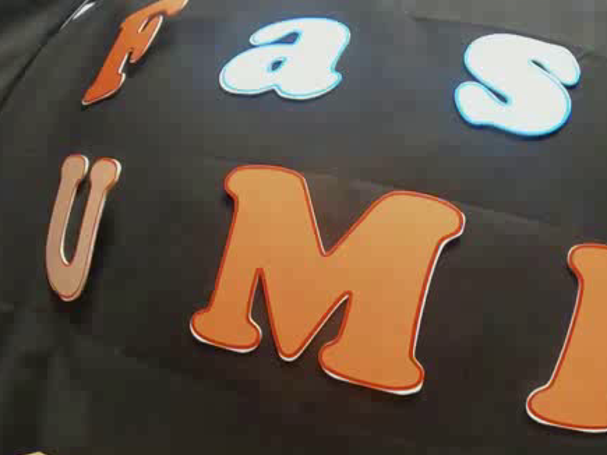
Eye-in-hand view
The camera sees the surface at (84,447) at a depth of 0.715 m.
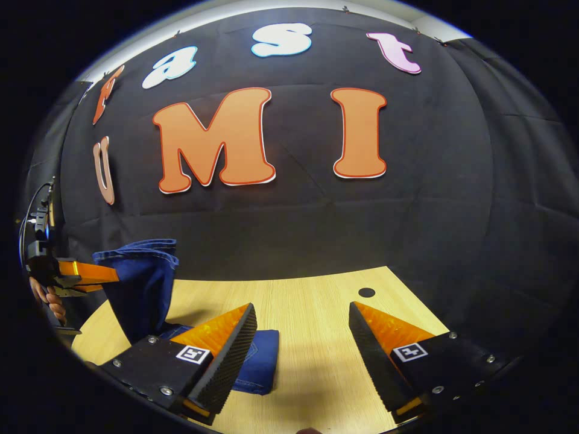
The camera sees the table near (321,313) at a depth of 0.476 m.
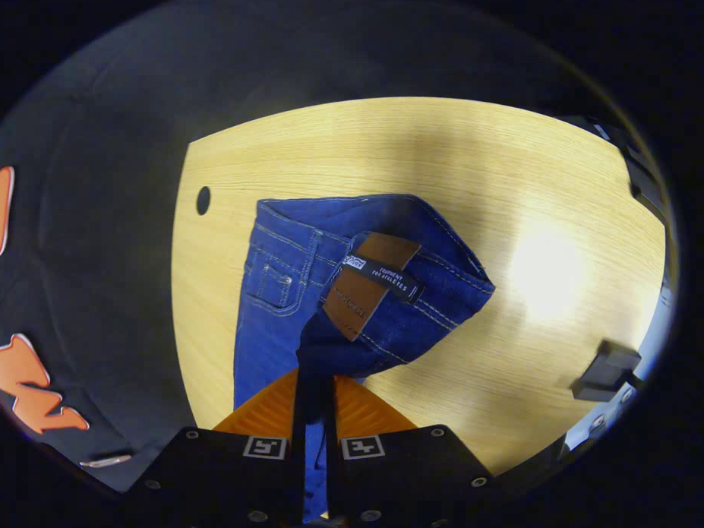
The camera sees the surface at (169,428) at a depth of 0.461 m.
